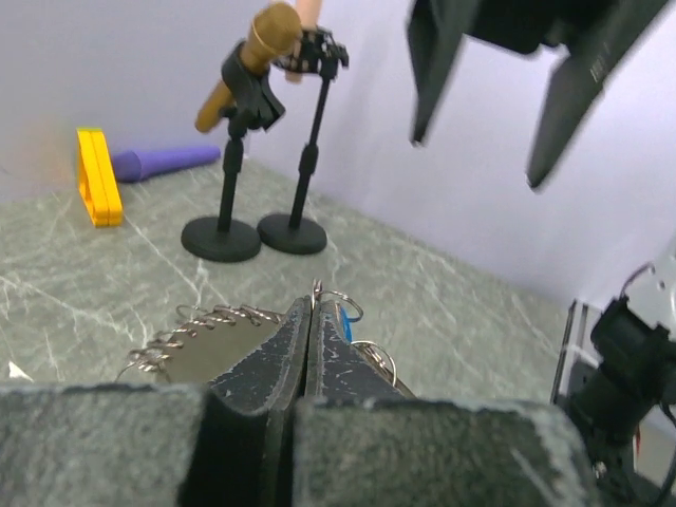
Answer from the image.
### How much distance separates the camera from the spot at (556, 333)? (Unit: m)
Approximately 0.66 m.

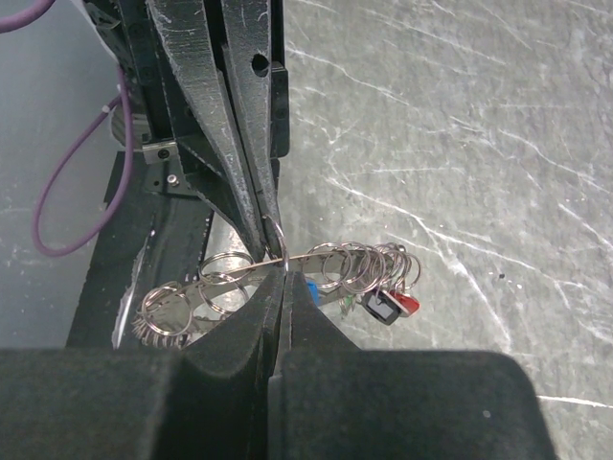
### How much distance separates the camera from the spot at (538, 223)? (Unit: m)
Approximately 0.43 m.

